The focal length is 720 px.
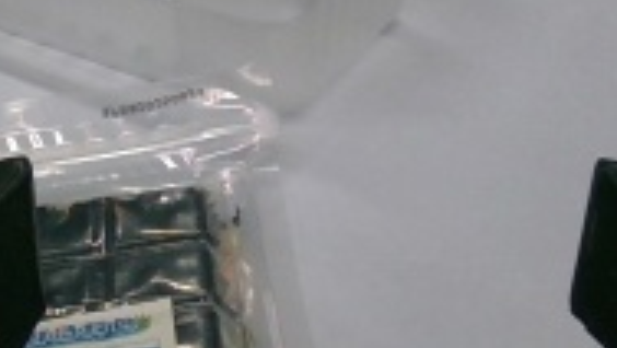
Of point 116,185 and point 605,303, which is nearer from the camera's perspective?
point 605,303

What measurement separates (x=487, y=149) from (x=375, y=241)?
7.4cm

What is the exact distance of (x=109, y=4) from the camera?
32.2 centimetres

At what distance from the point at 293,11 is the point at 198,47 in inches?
4.21

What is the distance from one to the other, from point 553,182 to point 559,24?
5.26 inches

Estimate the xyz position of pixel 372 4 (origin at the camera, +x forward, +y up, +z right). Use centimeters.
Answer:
(34.4, 8.1, 3.0)

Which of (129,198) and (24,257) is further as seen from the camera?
(129,198)

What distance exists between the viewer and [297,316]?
0.23 m

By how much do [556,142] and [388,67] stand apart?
0.292 ft

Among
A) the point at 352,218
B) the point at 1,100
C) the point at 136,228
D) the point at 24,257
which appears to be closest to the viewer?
the point at 24,257

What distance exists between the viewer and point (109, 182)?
282 mm

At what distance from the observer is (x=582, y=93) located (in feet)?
1.10

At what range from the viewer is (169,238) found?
23.4 centimetres

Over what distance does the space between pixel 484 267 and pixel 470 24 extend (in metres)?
0.18

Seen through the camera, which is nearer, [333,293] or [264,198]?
[333,293]

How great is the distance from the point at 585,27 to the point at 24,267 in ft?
1.18

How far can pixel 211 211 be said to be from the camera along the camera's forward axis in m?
0.26

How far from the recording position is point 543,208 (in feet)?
0.91

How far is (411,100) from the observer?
332 mm

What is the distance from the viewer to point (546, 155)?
0.987ft

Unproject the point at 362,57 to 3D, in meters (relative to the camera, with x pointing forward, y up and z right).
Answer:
(0.362, 0.059, 0.026)

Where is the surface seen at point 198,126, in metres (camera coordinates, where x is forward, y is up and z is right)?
(0.312, 0.021, -0.049)

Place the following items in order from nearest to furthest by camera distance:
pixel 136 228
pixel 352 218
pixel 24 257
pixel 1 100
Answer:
pixel 24 257 < pixel 136 228 < pixel 352 218 < pixel 1 100
